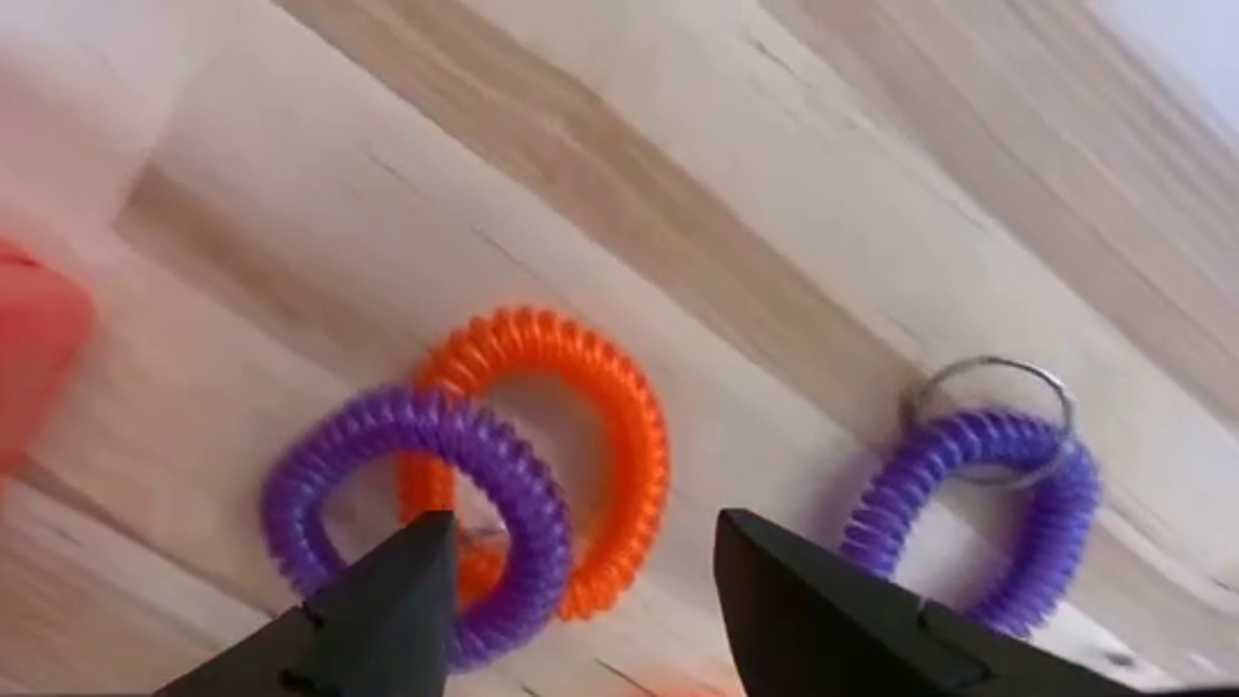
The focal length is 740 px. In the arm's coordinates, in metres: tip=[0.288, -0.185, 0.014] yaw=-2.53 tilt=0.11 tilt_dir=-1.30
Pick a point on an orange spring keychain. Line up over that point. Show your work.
Orange spring keychain: at (527, 340)
Where the gripper would land: (579, 481)
Error right in the picture ~ -0.010 m
Error up in the picture ~ 0.028 m
Picture right, in the arm's axes = (cos(yaw), sin(yaw)) = (cos(-2.53), sin(-2.53)) = (-0.819, -0.574)
Picture up, in the arm's axes = (-sin(yaw), cos(yaw)) = (0.574, -0.819)
Move = error right * picture right + error up * picture up = -0.010 * (-0.819, -0.574) + 0.028 * (0.574, -0.819) = (0.024, -0.017) m
New position = tip + move = (0.288, -0.185) + (0.024, -0.017) = (0.312, -0.202) m
Distance to move = sqrt(0.024**2 + (-0.017)**2) = 0.029 m
Lined up before the move (within 0.02 m)? 0.029 >= 0.02, so no
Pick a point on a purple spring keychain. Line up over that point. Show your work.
Purple spring keychain: at (395, 420)
Where the gripper would land: (579, 481)
Error right in the picture ~ -0.031 m
Error up in the picture ~ 0.015 m
Picture right, in the arm's axes = (cos(yaw), sin(yaw)) = (cos(-2.53), sin(-2.53)) = (-0.819, -0.574)
Picture up, in the arm's axes = (-sin(yaw), cos(yaw)) = (0.574, -0.819)
Move = error right * picture right + error up * picture up = -0.031 * (-0.819, -0.574) + 0.015 * (0.574, -0.819) = (0.034, 0.006) m
New position = tip + move = (0.288, -0.185) + (0.034, 0.006) = (0.322, -0.179) m
Distance to move = sqrt(0.034**2 + 0.006**2) = 0.035 m
Lined up before the move (within 0.02 m)? 0.035 >= 0.02, so no
